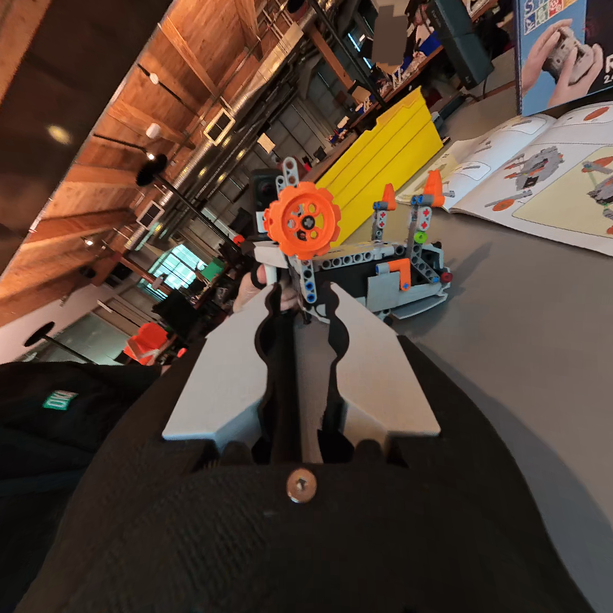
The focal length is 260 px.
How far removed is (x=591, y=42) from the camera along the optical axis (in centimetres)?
19.9

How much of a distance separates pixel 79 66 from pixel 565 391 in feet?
12.087

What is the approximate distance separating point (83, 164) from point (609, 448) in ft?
19.642

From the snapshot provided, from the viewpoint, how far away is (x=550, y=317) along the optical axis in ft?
0.471

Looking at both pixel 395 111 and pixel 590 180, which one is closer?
pixel 590 180

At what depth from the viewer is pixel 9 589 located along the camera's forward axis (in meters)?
0.186

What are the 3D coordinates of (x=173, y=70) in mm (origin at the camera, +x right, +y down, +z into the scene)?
(-2220, -3927, 4284)

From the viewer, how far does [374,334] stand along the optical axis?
0.095 meters

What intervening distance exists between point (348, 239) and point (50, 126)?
3.593 metres

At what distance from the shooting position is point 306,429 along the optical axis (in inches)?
9.02

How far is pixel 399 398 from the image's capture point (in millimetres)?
71

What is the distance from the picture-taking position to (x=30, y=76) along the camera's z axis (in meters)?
2.202

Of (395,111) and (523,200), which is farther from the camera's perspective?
(395,111)

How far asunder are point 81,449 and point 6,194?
4080 millimetres

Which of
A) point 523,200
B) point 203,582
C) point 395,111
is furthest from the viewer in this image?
point 395,111

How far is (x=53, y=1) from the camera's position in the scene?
1978mm

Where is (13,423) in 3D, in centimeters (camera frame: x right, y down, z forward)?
(-32.2, 12.8, 28.2)
